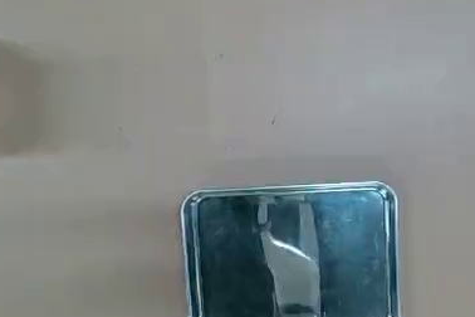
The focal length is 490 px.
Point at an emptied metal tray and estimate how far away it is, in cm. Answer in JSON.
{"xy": [293, 263], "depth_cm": 61.3}
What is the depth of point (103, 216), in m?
0.61
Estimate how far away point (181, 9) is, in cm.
59.1
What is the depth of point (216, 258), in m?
0.61
